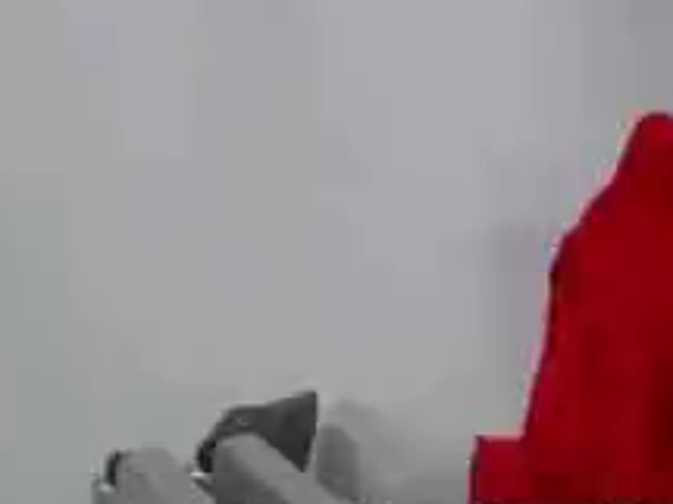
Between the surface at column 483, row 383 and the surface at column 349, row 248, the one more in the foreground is the surface at column 483, row 383.
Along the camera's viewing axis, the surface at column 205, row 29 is 42.0 cm out.
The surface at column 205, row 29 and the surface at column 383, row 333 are 20.4 cm apart.
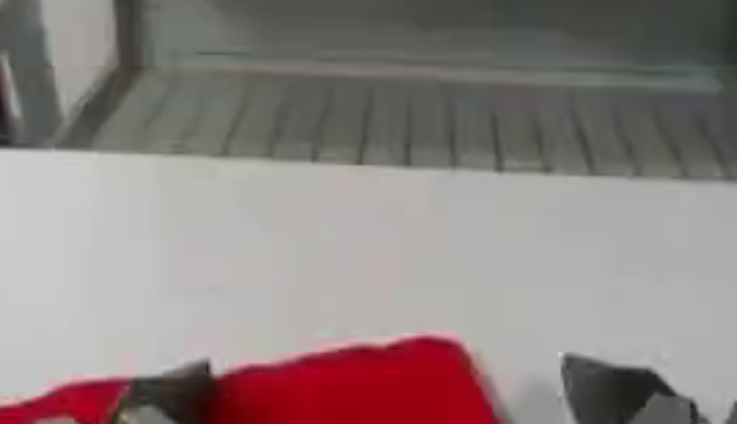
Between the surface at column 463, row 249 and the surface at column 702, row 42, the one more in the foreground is the surface at column 463, row 249.
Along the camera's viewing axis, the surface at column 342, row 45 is 137.7 cm out.
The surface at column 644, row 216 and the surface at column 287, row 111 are 106.4 cm apart.
